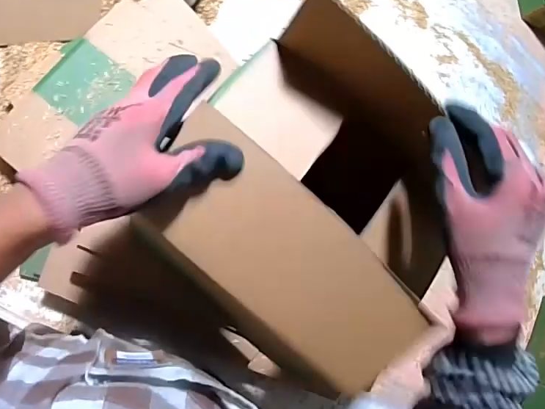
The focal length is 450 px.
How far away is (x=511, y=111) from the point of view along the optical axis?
2.667 ft

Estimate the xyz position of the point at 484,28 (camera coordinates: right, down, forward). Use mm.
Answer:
(466, -375, 830)

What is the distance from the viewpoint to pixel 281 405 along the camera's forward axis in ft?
1.97

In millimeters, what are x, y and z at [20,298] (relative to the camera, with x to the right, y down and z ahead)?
(-322, 118, 505)

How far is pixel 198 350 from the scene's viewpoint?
0.53 m

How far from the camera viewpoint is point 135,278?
0.49 meters

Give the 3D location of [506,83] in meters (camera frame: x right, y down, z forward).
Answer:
(0.496, -0.256, 0.826)

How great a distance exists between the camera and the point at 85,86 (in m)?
0.51

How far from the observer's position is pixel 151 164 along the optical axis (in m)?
0.28

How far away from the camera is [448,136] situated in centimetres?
29.2

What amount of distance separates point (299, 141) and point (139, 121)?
0.13 m

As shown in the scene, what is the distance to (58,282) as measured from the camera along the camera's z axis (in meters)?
0.48

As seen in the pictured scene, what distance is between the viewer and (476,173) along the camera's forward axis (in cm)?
28.1
